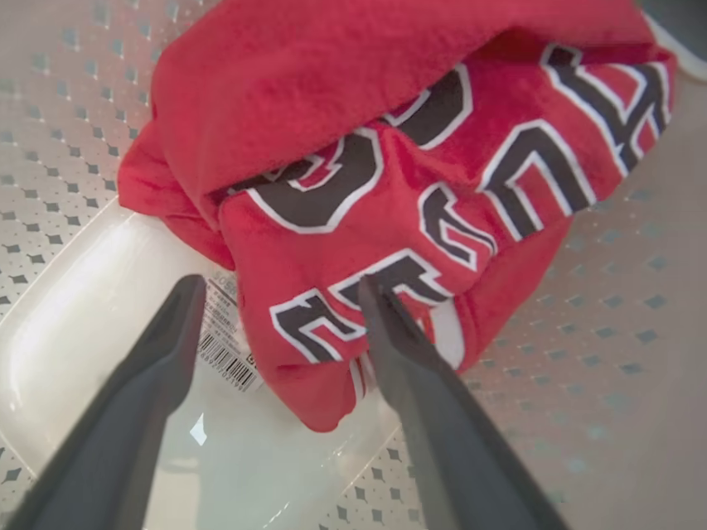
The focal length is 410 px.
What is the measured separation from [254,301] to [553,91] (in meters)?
0.102

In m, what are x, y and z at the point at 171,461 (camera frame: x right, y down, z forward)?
(-0.094, 0.102, 0.197)

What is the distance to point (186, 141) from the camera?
5.67 inches

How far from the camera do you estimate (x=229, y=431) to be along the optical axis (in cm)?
20.9

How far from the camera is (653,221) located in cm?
14.5

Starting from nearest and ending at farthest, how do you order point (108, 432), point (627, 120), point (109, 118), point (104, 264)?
1. point (108, 432)
2. point (627, 120)
3. point (109, 118)
4. point (104, 264)

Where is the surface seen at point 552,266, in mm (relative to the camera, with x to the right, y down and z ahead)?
(79, 0, 174)

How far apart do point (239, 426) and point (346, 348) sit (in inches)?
4.56

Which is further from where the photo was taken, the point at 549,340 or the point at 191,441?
the point at 191,441

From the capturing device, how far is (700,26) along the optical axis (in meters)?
0.301

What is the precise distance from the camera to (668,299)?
136mm

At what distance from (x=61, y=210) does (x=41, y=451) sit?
0.119 m

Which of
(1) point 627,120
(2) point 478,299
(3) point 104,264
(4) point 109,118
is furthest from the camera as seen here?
(3) point 104,264

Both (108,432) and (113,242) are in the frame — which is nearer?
(108,432)

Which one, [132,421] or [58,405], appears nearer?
[132,421]

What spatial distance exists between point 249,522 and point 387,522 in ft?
0.254

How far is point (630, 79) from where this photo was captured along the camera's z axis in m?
0.112

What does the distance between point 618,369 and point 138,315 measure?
0.207m

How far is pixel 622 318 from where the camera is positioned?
14.5 cm

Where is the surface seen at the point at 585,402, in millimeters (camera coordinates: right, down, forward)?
(75, 45, 141)

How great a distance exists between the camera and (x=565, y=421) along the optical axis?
14.3 cm

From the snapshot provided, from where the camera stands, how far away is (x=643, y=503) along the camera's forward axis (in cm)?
10.9

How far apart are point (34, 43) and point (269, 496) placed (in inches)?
8.72
